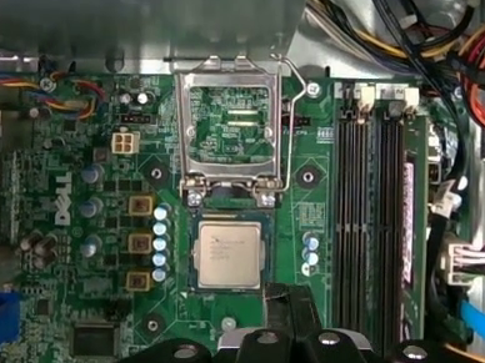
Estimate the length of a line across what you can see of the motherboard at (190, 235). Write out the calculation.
Actual size: about 19.8 cm
Endpoints: (12, 238), (426, 233)
Size in pixels = sqrt((426 - 12)^2 + (238 - 233)^2) = 414 px
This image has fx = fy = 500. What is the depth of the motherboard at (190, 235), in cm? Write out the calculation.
Distance = focal length * actual size / size in pixels = 500 * 19.8 / 414 = 23.9 cm
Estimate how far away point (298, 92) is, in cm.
24.7
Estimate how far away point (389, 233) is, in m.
0.240
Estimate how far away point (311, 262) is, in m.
0.243
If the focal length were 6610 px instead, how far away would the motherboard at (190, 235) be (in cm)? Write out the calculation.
Distance = focal length * actual size / size in pixels = 6610 * 19.8 / 414 = 316.1 cm
